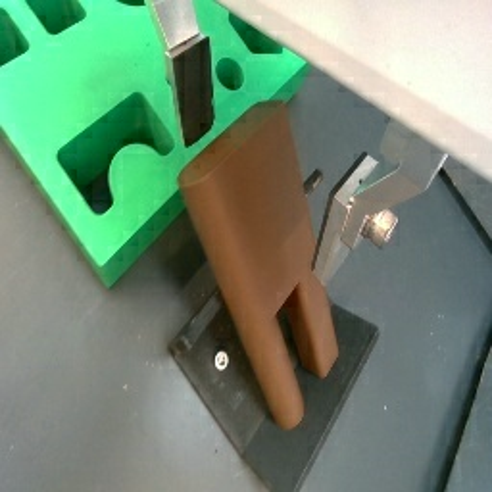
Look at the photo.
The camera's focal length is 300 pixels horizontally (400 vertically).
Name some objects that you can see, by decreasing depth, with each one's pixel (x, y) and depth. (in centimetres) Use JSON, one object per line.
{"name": "green shape sorter board", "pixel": [87, 108], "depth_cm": 18.3}
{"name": "brown plastic block", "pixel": [246, 204], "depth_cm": 14.3}

